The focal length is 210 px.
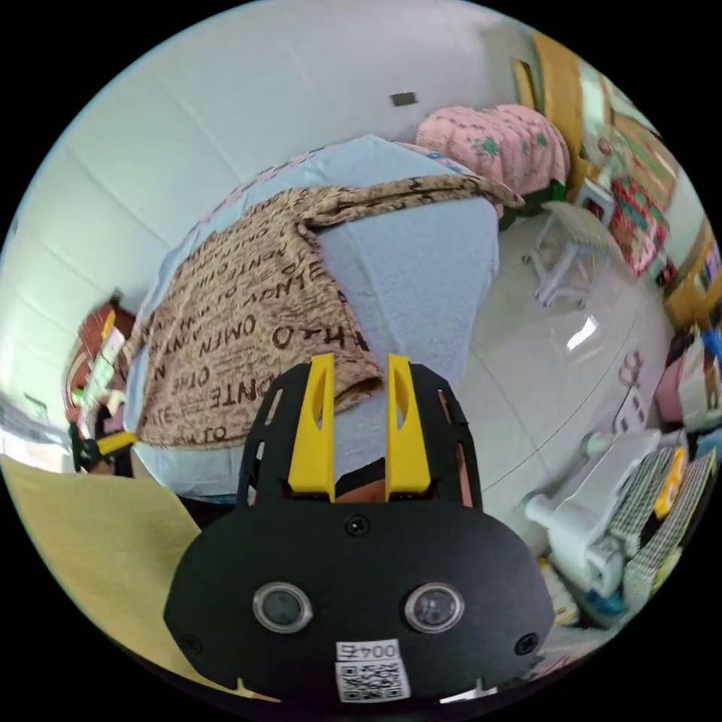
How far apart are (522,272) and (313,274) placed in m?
1.407

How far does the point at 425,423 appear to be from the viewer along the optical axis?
78mm

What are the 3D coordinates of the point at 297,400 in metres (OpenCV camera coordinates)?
(-0.027, 0.015, 0.087)

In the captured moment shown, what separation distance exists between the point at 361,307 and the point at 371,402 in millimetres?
132

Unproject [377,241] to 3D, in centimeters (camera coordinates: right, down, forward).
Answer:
(3.0, -21.2, 32.0)

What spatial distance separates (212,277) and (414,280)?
0.507 meters

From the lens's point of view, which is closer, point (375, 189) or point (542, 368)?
point (375, 189)

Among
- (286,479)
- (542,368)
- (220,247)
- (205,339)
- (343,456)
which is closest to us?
(286,479)

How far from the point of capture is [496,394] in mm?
894

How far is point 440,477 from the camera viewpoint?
6.1cm

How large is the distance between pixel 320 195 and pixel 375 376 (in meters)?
0.458

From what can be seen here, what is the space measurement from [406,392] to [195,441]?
393 millimetres

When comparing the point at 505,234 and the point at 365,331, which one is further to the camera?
the point at 505,234

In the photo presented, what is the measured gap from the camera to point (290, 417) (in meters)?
0.080

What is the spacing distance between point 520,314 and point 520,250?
1.758ft

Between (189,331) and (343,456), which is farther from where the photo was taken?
(189,331)

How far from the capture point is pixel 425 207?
318 millimetres

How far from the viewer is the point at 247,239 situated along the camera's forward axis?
17.78 inches

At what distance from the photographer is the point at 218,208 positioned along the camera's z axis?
0.756 m

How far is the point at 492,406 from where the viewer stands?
0.882m

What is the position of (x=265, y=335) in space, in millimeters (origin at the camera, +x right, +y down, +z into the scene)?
(-149, -48, 306)

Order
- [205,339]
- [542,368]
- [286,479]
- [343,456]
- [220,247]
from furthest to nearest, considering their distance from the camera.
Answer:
[542,368] > [220,247] > [205,339] > [343,456] > [286,479]

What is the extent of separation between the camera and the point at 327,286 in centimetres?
29.9
